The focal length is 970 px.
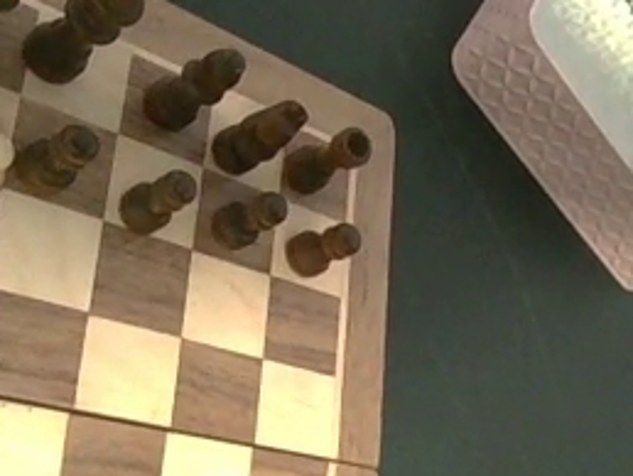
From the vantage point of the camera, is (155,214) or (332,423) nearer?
(155,214)

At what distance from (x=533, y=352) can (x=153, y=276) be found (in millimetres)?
214

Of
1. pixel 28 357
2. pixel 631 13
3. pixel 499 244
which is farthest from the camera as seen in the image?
pixel 631 13

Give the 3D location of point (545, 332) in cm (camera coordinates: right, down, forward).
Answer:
(11.2, 4.6, 46.0)

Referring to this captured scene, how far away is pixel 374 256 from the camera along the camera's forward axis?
368mm

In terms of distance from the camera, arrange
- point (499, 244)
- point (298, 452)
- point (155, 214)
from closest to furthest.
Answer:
point (155, 214) → point (298, 452) → point (499, 244)

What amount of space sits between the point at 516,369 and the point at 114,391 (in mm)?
214

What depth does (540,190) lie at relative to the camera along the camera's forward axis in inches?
19.20

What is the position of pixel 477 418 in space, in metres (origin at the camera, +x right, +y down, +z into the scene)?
(0.071, 0.079, 0.415)

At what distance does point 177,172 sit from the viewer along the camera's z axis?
0.961ft

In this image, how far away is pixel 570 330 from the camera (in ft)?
1.555

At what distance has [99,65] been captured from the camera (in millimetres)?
318

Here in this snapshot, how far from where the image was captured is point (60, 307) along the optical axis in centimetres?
28.7

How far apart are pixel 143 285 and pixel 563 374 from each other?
9.39 inches

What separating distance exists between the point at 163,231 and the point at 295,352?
0.200ft

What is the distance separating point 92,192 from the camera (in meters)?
0.303

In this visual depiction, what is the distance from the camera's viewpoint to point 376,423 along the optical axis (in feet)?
1.140

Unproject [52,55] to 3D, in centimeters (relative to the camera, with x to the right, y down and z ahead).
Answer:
(-7.5, -5.3, 29.6)

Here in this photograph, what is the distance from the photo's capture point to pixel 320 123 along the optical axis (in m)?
0.369

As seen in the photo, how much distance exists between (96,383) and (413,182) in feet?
0.620

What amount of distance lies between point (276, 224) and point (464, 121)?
17.8 cm

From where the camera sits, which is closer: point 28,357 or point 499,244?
point 28,357
